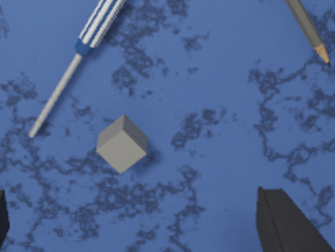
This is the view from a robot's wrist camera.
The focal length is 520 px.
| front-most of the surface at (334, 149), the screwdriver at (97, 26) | the screwdriver at (97, 26) |
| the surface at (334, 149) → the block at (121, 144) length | 6 inches |
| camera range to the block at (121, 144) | 13 inches |
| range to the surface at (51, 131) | 14 inches |
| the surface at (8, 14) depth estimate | 13 inches |
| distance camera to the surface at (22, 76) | 14 inches |
